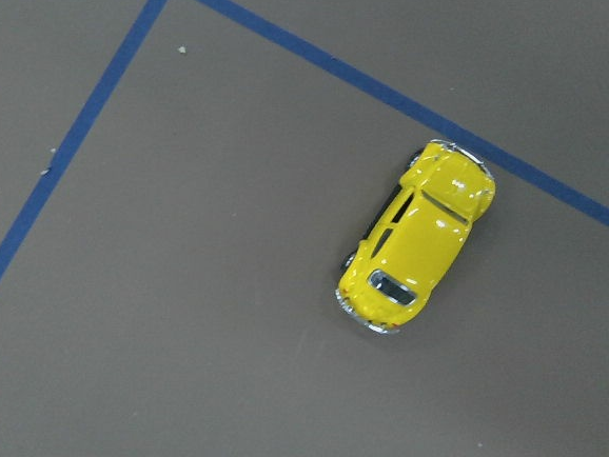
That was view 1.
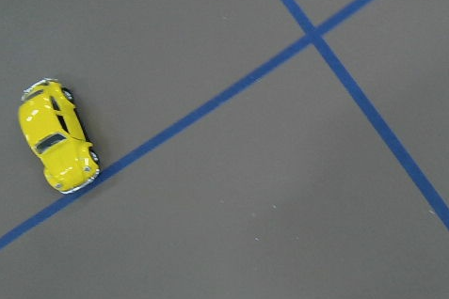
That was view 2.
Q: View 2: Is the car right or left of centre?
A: left
